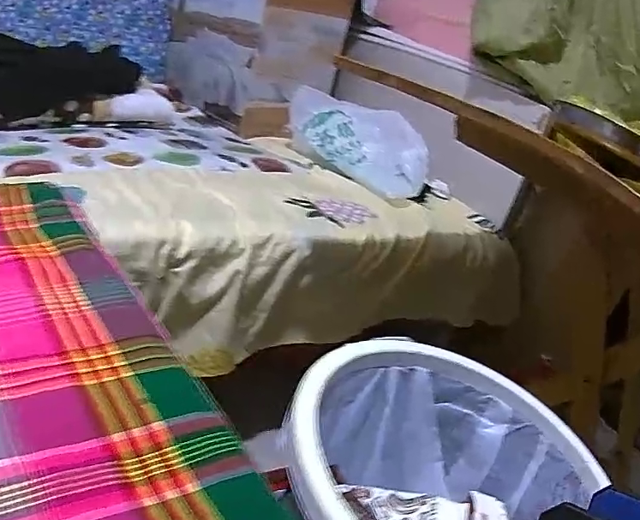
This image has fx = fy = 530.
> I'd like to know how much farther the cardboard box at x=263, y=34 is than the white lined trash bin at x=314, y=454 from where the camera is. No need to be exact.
approx. 37 inches
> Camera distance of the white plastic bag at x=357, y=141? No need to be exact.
approx. 45 inches
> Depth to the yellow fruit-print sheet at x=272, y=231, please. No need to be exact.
approx. 29 inches
